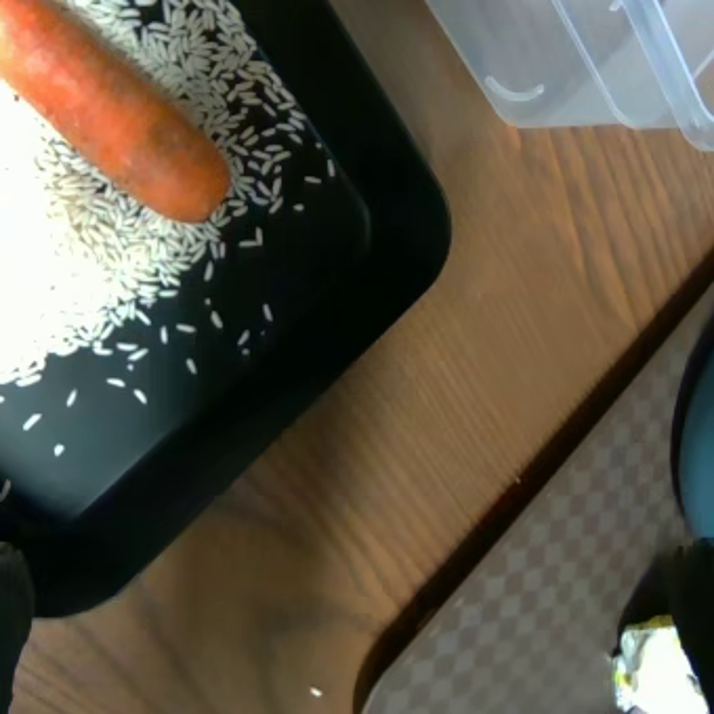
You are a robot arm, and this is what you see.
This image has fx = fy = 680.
### Relative to the gripper, is the carrot positioned on the left or the right in this image?
left

### Considering only down and up in the image, which one backs the gripper off from the carrot?
down

### Moving the gripper 0.2 m ahead, are its fingertips carried past the carrot? Reply YES or NO.
YES

